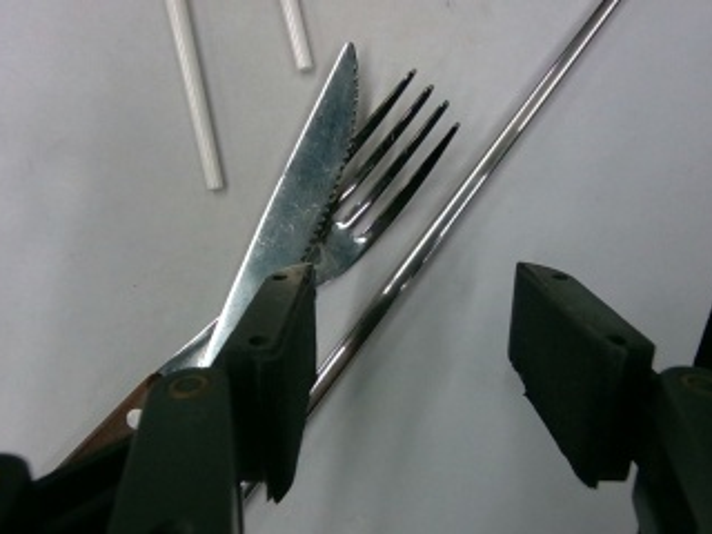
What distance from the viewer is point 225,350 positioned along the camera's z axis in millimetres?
74

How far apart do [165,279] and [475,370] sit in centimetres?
9.2

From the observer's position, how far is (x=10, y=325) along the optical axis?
149 mm

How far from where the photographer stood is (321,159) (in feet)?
0.419

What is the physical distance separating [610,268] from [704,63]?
58mm

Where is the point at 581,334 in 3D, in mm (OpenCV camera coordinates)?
(35, 11, 73)

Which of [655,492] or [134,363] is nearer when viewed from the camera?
[655,492]

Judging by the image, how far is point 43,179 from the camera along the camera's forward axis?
144 mm

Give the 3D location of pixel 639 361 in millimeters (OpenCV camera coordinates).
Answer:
(40, 13, 66)

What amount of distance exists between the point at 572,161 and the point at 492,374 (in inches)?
2.43

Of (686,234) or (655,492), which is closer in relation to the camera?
(655,492)

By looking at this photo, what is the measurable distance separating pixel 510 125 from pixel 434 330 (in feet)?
0.193

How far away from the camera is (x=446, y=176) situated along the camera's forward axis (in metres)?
0.130

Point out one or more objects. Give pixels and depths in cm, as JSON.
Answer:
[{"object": "crossed knife", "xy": [294, 205], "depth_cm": 12.9}]

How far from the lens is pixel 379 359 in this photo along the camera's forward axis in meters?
0.136

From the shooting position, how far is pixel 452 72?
0.420 feet

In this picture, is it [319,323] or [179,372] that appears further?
[319,323]

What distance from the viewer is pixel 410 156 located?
130 millimetres
